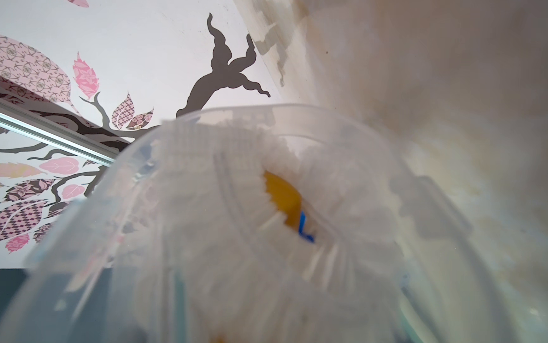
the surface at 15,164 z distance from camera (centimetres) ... 41.7
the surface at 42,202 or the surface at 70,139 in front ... surface at 70,139
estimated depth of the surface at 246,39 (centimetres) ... 44.0
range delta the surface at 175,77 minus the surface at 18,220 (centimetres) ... -7.5
